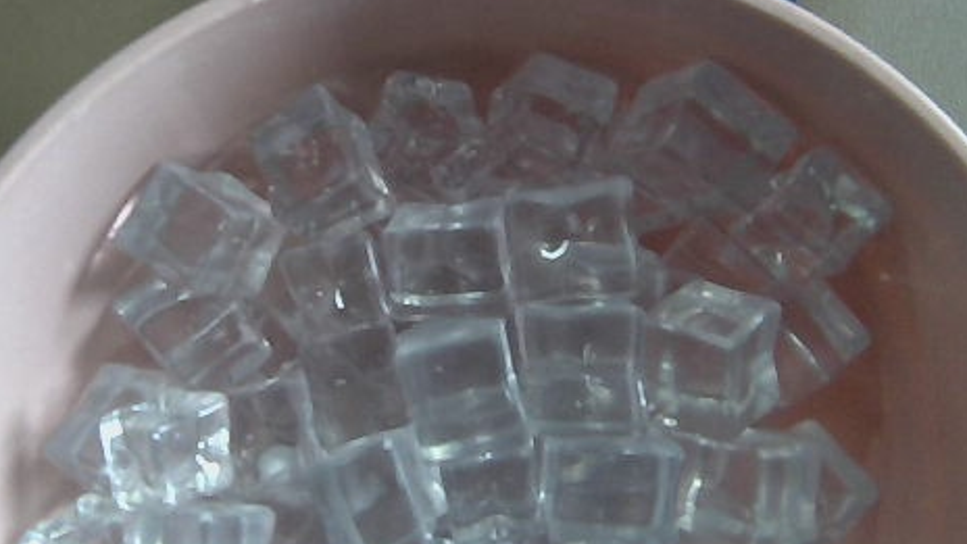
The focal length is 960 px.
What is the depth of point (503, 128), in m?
0.20
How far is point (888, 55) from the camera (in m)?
0.25
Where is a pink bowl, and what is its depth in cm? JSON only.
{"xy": [961, 403], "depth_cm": 17.9}
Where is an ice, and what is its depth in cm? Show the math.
Pixel: (313, 149)
Opposite edges: (296, 95), (340, 228)
Span in pixels = √((340 - 296)² + (228 - 95)²) = 140 px
Real span ≈ 2.8 cm
Depth = focal length · real span / span in pixels = 960 · 2.8 / 140 = 19.2 cm
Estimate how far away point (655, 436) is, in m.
0.19
